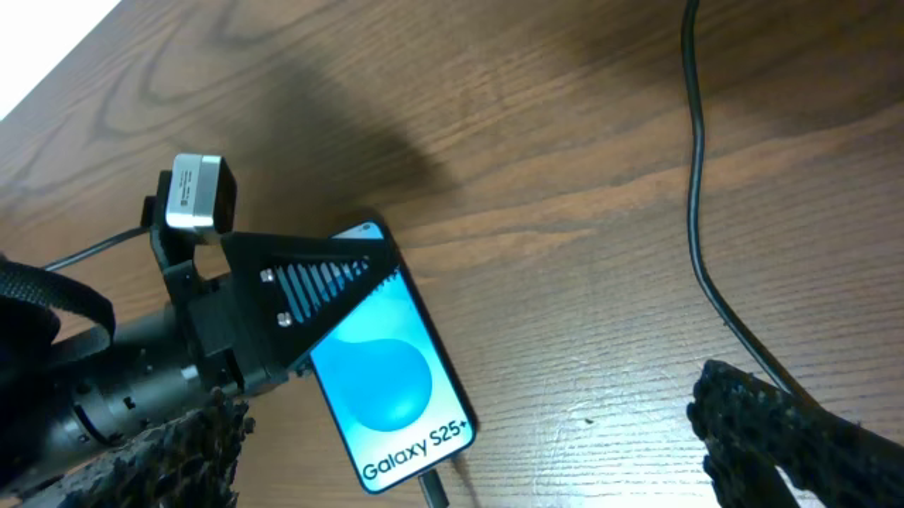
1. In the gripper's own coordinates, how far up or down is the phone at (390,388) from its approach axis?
13.3 cm down
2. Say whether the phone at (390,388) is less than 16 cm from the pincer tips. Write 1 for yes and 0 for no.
0
